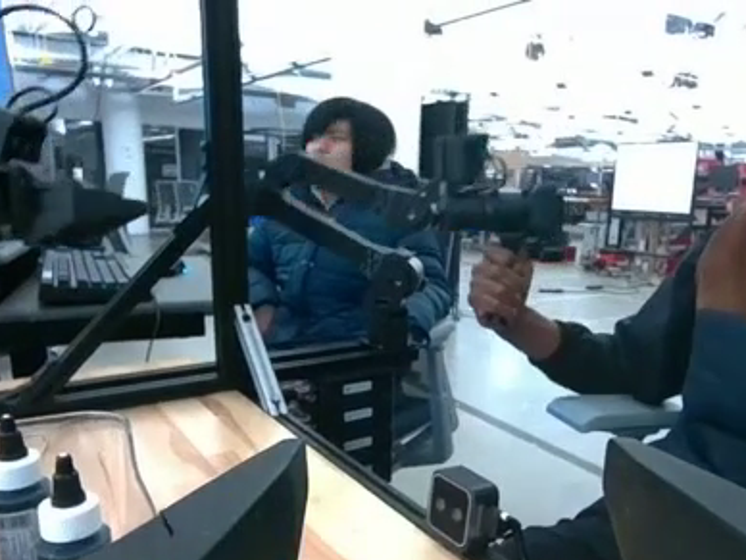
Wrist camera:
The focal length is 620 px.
<question>What's the spacing between the jaw tips and the bottle @ <75, 532>? I need it in centimetres. Digits only.</question>
<answer>26.3</answer>
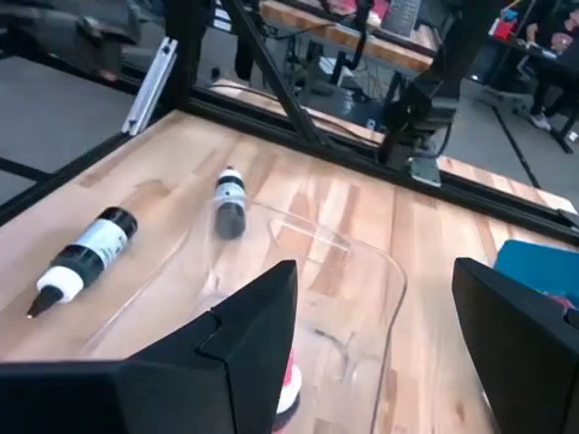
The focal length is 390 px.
<question>What's the spacing between the jaw tips and the black bottle @ <88, 254>? I need it in centimetres. Digits only.</question>
<answer>31.0</answer>
